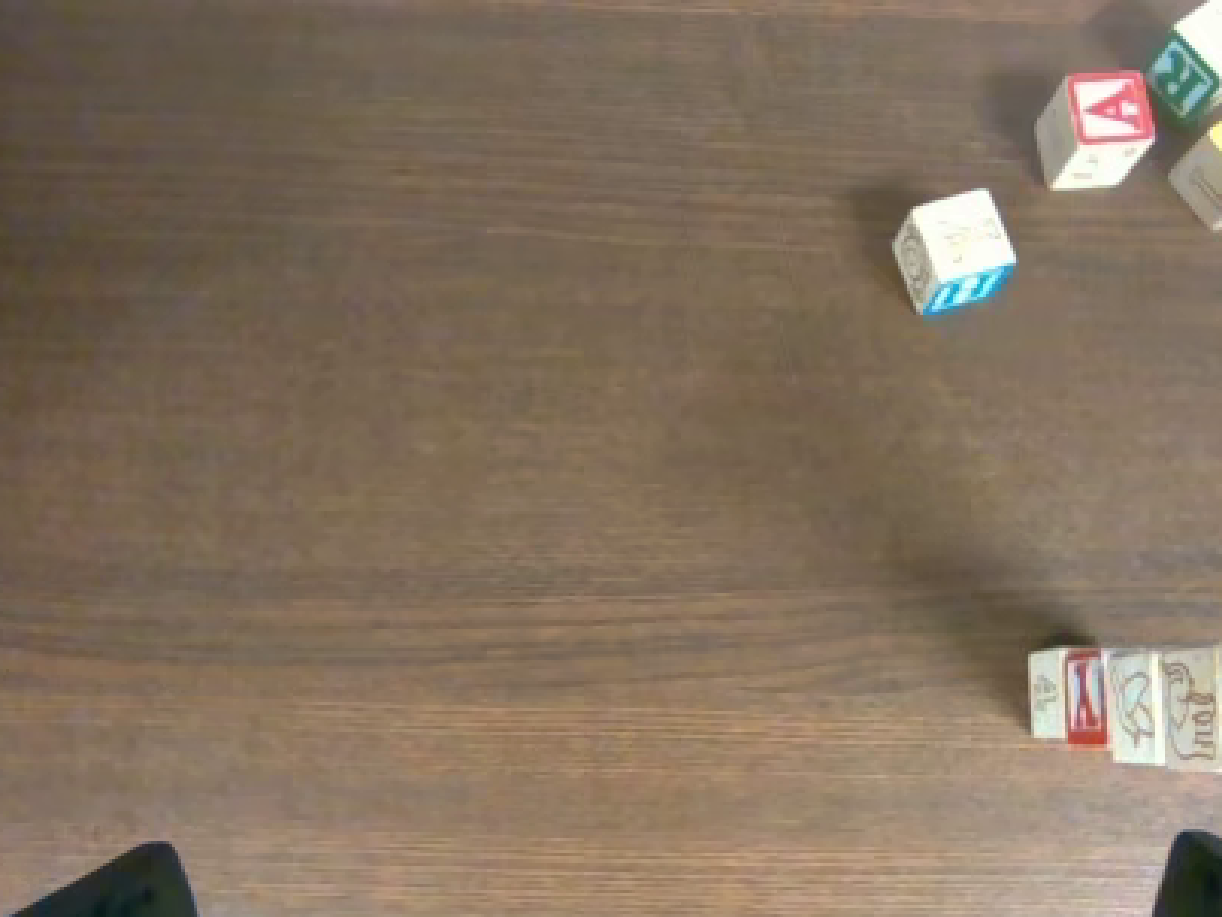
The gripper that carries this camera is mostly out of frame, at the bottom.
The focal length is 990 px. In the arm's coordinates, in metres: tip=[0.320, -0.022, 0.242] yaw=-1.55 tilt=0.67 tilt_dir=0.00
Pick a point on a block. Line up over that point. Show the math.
Block: pixel (954, 240)
Going straight down, the gripper lands at: (664, 796)
Error right in the picture: about 0.101 m
Error up in the picture: about 0.195 m
Picture right, in the arm's axes = (cos(yaw), sin(yaw)) = (cos(-1.55), sin(-1.55)) = (0.021, -1.000)
Picture up, in the arm's axes = (-sin(yaw), cos(yaw)) = (1.000, 0.021)
Move = error right * picture right + error up * picture up = 0.101 * (0.021, -1.000) + 0.195 * (1.000, 0.021) = (0.197, -0.097) m
New position = tip + move = (0.320, -0.022) + (0.197, -0.097) = (0.517, -0.119) m
Length of the move = sqrt(0.197^2 + (-0.097)^2) = 0.220 m
Lined up to begin with (within 0.02 m)? 0.220 >= 0.02, so no
